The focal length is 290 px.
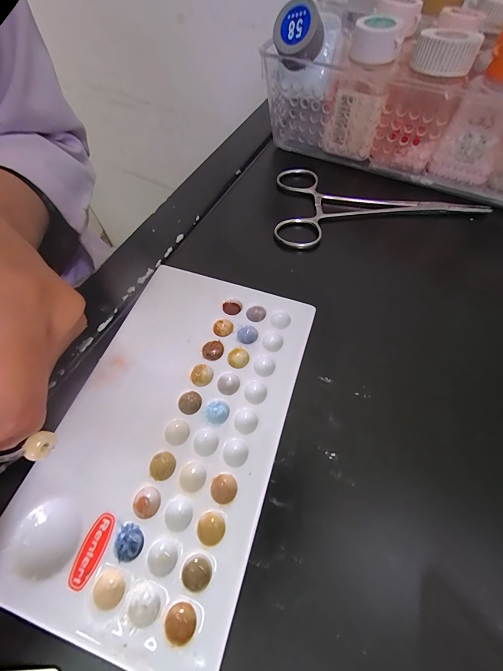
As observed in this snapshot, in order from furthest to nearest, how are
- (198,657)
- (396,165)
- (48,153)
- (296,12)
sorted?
(48,153)
(396,165)
(296,12)
(198,657)

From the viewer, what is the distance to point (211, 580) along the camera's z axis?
0.330 ft

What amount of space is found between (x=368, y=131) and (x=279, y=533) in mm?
247

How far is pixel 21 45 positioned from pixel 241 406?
298 millimetres

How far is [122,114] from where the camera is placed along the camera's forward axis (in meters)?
0.601

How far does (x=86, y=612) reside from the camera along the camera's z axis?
96mm

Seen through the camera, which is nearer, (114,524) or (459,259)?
(114,524)

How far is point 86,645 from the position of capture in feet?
0.305

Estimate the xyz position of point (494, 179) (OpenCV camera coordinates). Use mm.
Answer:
(159, -103, 190)

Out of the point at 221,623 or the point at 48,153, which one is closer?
the point at 221,623

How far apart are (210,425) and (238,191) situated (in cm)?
25.2

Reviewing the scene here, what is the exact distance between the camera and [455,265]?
0.222m

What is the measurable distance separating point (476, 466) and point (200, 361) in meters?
0.333

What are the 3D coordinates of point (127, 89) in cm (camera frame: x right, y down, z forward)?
(-24.2, -48.0, 56.6)

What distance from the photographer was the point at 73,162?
261mm

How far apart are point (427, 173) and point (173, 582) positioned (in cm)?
27.1

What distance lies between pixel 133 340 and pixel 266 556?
0.111m

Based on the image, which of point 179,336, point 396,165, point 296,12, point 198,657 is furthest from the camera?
point 396,165

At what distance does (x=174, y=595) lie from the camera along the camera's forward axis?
3.90 inches

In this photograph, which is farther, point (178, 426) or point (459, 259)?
point (459, 259)

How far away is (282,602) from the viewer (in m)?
0.106

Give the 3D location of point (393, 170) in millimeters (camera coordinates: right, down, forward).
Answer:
(105, -122, 214)

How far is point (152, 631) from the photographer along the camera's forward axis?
9.4 cm
